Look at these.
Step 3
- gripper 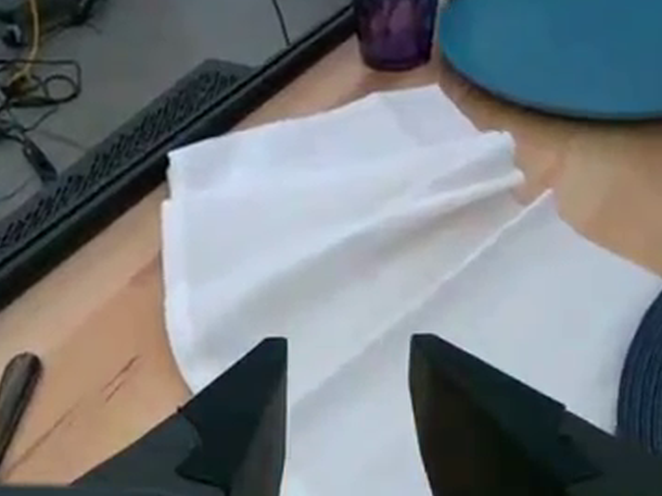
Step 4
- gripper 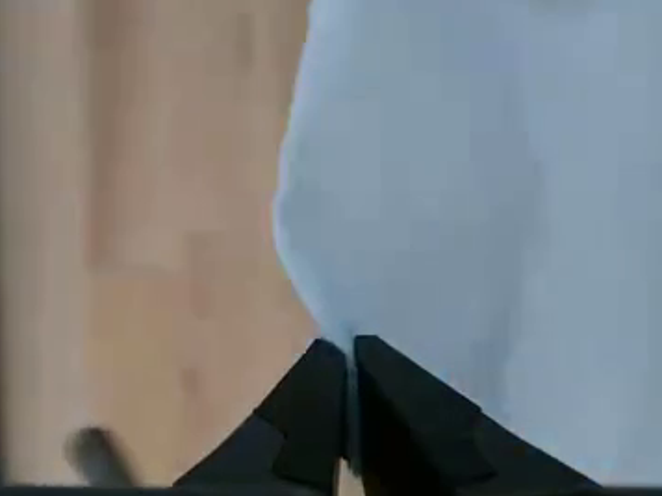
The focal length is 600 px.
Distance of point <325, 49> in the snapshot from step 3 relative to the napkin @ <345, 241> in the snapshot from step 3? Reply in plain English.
They're about 252 mm apart.
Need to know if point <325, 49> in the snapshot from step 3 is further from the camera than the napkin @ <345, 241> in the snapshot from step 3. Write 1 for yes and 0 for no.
1
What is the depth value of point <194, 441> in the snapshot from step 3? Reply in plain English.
That's 65 mm.
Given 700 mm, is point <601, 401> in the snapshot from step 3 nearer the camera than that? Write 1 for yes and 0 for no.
1
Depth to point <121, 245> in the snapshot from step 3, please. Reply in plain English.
It's 400 mm away.
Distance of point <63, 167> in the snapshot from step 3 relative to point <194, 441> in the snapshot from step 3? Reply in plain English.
Just about 2127 mm.
